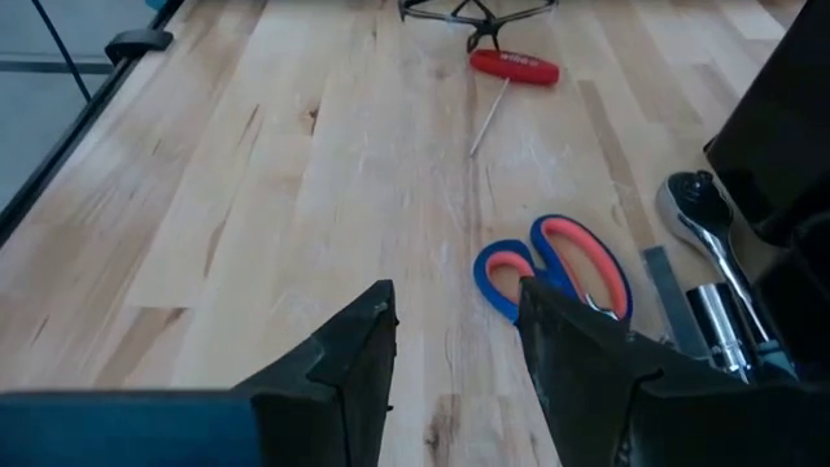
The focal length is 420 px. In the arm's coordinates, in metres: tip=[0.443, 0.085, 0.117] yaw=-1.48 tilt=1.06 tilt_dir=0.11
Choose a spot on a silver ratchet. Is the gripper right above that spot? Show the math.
Silver ratchet: at (707, 247)
Where the gripper would land: (442, 430)
Error right in the image ~ 0.157 m
Error up in the image ~ 0.093 m
Image right, in the arm's axes = (cos(yaw), sin(yaw)) = (cos(-1.48), sin(-1.48)) = (0.091, -0.996)
Image up, in the arm's axes = (-sin(yaw), cos(yaw)) = (0.996, 0.091)
Move = error right * image right + error up * image up = 0.157 * (0.091, -0.996) + 0.093 * (0.996, 0.091) = (0.107, -0.148) m
Target = tip + move = (0.443, 0.085) + (0.107, -0.148) = (0.550, -0.063) m
Length of the move = sqrt(0.107**2 + (-0.148)**2) = 0.183 m
Lined up (within 0.02 m)? 0.183 >= 0.02, so no
